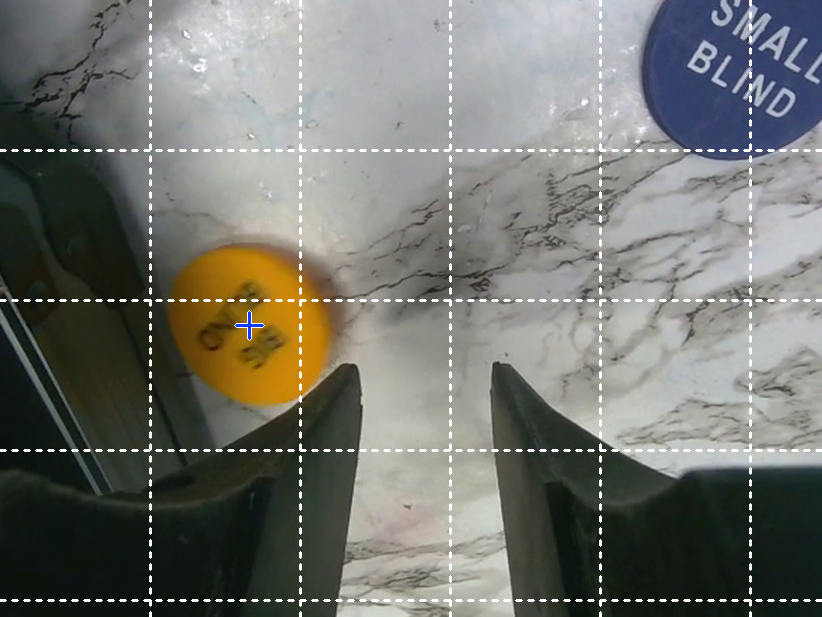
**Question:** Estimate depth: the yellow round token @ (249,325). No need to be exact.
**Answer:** About 156 millimetres

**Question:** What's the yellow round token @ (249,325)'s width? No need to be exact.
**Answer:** About 46 millimetres

